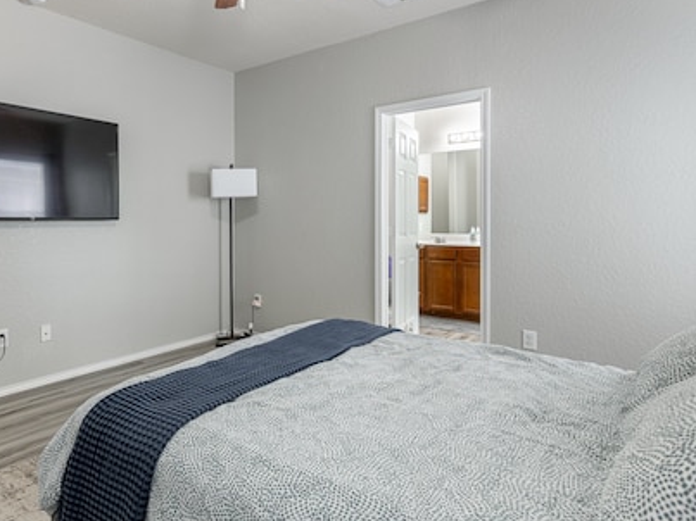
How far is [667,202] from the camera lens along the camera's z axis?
304 centimetres

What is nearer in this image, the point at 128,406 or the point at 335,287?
the point at 128,406

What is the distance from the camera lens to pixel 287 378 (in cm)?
174

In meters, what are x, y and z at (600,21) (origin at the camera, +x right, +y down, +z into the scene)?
(1.49, -1.46, 3.10)

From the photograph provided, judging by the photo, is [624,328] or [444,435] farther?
[624,328]

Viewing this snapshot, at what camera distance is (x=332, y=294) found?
425 cm

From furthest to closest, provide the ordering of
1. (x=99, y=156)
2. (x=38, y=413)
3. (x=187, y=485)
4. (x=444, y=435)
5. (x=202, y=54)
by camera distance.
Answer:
(x=202, y=54)
(x=99, y=156)
(x=38, y=413)
(x=444, y=435)
(x=187, y=485)

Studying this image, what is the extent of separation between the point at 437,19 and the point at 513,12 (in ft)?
1.74

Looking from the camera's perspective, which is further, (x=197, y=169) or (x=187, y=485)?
(x=197, y=169)

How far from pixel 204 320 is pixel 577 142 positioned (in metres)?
3.37

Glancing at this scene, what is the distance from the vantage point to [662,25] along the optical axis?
2.96 meters

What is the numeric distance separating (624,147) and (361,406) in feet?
8.21

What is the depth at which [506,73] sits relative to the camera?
11.2ft

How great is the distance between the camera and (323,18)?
11.4 ft

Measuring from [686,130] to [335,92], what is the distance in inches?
93.3

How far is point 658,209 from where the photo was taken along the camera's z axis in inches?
121

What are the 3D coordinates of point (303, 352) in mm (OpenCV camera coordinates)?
(-209, 393, 2060)

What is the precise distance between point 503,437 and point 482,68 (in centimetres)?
283

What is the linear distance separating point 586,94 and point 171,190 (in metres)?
3.19

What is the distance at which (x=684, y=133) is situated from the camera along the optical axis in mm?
2973

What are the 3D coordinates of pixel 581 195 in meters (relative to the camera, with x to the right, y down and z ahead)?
(1.42, -0.42, 3.25)

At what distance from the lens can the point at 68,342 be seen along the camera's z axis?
331 cm

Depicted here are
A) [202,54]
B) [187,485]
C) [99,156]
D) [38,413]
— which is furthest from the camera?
[202,54]
